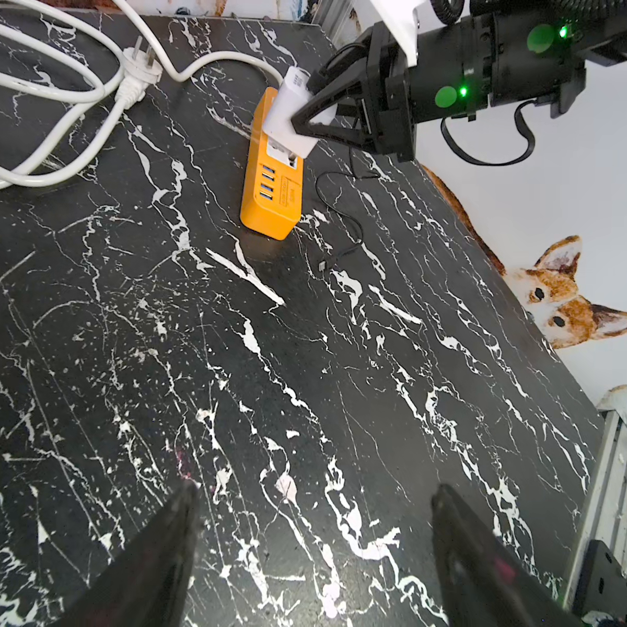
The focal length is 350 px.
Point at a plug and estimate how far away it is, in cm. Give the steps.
Location: (141, 66)
Edges: (116, 92), (154, 51)
Apparent size = sqrt((154 - 116)^2 + (92 - 51)^2) = 56 px
Real size ≈ 4.9 cm
Depth = focal length * real size / apparent size = 350 * 4.9 / 56 = 30.6 cm
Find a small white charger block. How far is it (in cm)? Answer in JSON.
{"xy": [294, 96], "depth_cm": 28.6}
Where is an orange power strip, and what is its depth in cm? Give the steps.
Location: (274, 175)
Edges: (248, 160), (302, 167)
Apparent size = sqrt((302 - 248)^2 + (167 - 160)^2) = 54 px
Real size ≈ 5.4 cm
Depth = focal length * real size / apparent size = 350 * 5.4 / 54 = 35.0 cm
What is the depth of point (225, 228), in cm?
32.1
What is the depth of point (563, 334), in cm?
52.6
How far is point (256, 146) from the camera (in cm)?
34.2
